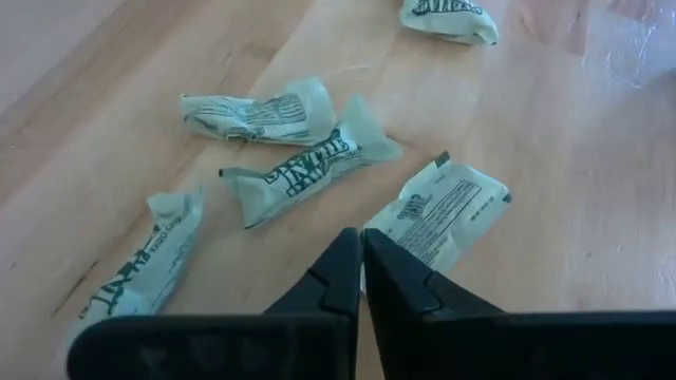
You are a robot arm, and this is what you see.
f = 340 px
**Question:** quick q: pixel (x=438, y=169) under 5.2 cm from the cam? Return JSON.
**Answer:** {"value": false}

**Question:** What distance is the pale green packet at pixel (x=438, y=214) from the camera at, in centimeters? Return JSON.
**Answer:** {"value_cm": 11.7}

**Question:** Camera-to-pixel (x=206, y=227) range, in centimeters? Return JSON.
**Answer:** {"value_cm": 11.3}

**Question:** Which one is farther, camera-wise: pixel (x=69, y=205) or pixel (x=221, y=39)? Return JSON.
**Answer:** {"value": "pixel (x=221, y=39)"}

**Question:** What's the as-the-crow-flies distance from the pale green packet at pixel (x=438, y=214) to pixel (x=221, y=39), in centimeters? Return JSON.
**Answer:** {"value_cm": 11.8}

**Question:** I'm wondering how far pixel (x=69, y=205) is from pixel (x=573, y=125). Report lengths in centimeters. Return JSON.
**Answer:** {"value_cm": 19.8}

